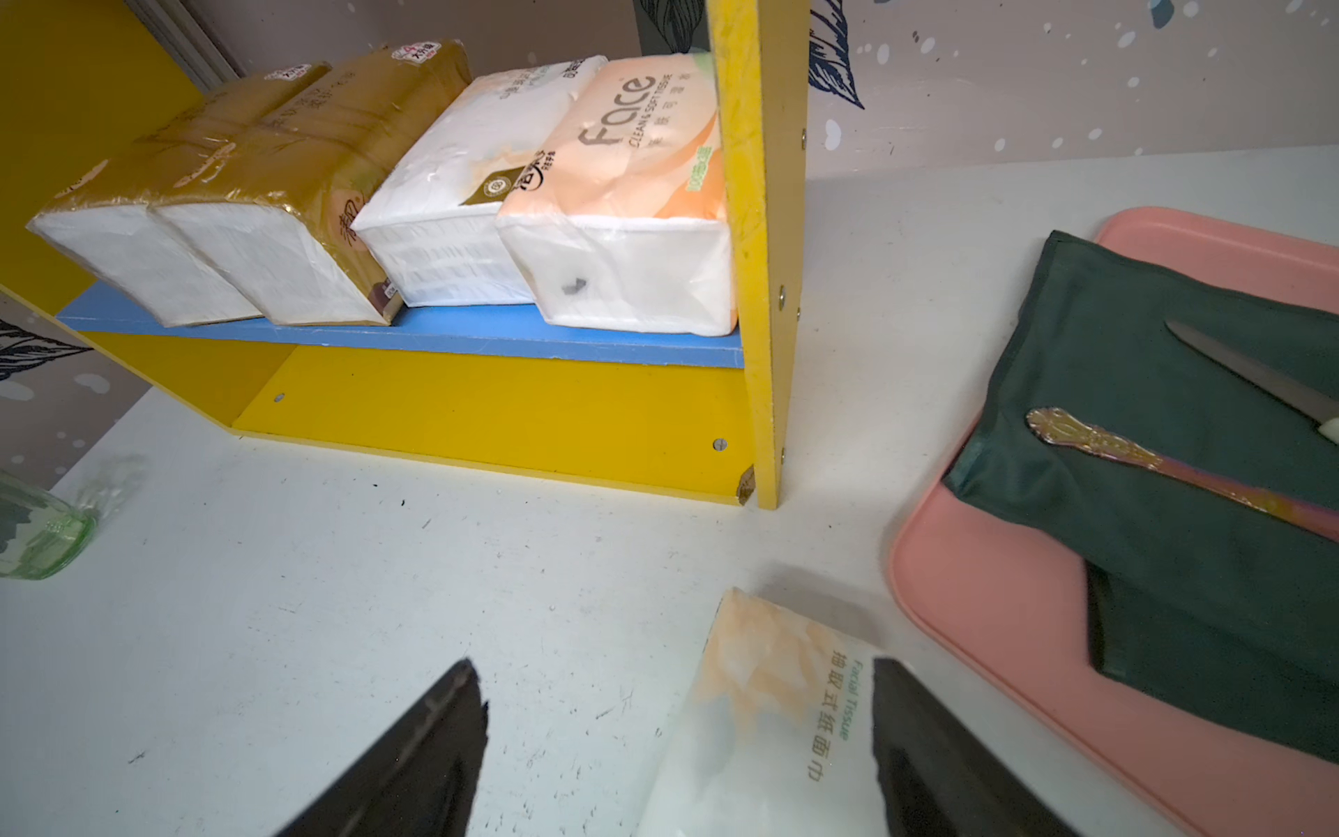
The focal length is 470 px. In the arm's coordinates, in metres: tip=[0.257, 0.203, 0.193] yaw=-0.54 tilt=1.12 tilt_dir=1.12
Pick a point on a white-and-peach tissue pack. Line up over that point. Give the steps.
White-and-peach tissue pack: at (768, 723)
Where the gripper would land: (725, 741)
Offset right in the image ≈ 0.018 m
Offset up in the image ≈ 0.006 m
Image right, in the arm's axes = (cos(yaw), sin(yaw)) = (cos(-0.54), sin(-0.54)) = (0.858, -0.514)
Image up, in the arm's axes = (-sin(yaw), cos(yaw)) = (0.514, 0.858)
Move = offset right × image right + offset up × image up = 0.018 × (0.858, -0.514) + 0.006 × (0.514, 0.858) = (0.019, -0.004) m
New position = tip + move = (0.257, 0.203) + (0.019, -0.004) = (0.276, 0.199) m
Length of the move = √(0.019² + (-0.004)²) = 0.019 m
Lined up before moving (within 0.02 m)? 0.019 < 0.02, so yes
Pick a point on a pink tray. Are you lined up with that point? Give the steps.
Pink tray: at (978, 580)
Where the gripper would land: (725, 741)
Offset right in the image ≈ 0.138 m
Offset up in the image ≈ 0.072 m
Image right, in the arm's axes = (cos(yaw), sin(yaw)) = (cos(-0.54), sin(-0.54)) = (0.858, -0.514)
Image up, in the arm's axes = (-sin(yaw), cos(yaw)) = (0.514, 0.858)
Move = offset right × image right + offset up × image up = 0.138 × (0.858, -0.514) + 0.072 × (0.514, 0.858) = (0.155, -0.009) m
New position = tip + move = (0.257, 0.203) + (0.155, -0.009) = (0.412, 0.194) m
Length of the move = √(0.155² + (-0.009)²) = 0.155 m
Lined up (within 0.02 m)? 0.155 ≥ 0.02, so no
